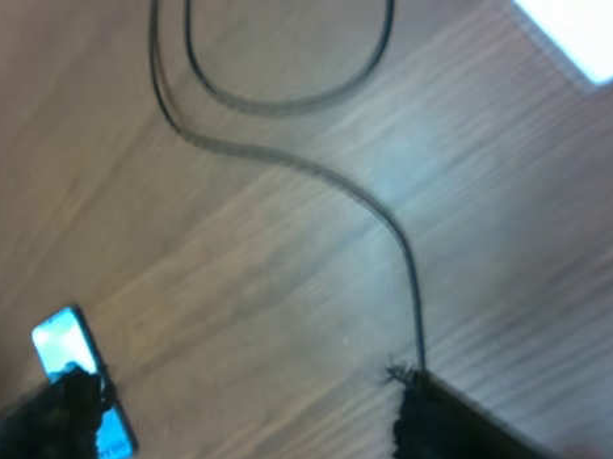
* **the phone horizontal offset from tool tip:** left: 19.9 centimetres
* **fingertips to the phone along approach axis:** 27.9 centimetres
